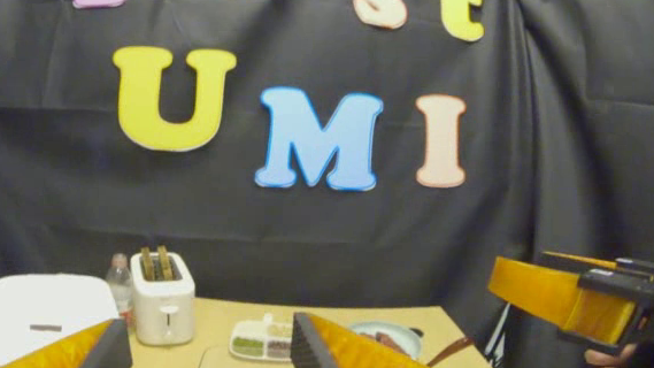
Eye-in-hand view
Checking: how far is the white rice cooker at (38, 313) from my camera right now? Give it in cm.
~43.5 centimeters

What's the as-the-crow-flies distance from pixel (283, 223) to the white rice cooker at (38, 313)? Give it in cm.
~73.9 centimeters

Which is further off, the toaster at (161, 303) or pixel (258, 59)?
Pixel (258, 59)

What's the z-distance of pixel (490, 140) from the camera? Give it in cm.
~108.9 centimeters

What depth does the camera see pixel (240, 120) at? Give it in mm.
~1019 millimeters

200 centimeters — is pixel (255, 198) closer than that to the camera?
Yes

